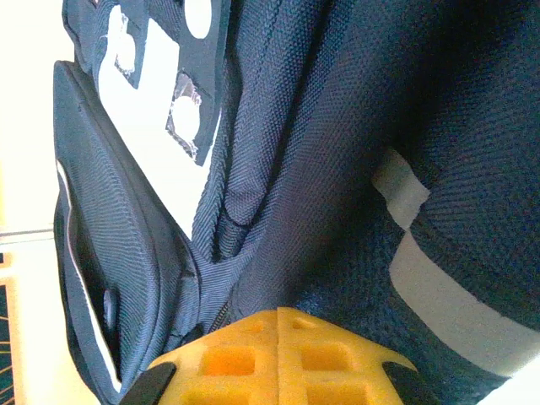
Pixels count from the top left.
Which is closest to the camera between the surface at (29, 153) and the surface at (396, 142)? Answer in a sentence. Between the surface at (29, 153) and the surface at (396, 142), the one more in the foreground is the surface at (396, 142).
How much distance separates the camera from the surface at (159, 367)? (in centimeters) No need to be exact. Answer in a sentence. The camera depth at the surface at (159, 367) is 6 cm.
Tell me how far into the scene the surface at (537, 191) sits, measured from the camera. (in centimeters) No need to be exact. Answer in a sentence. The camera sees the surface at (537, 191) at a depth of 5 cm.
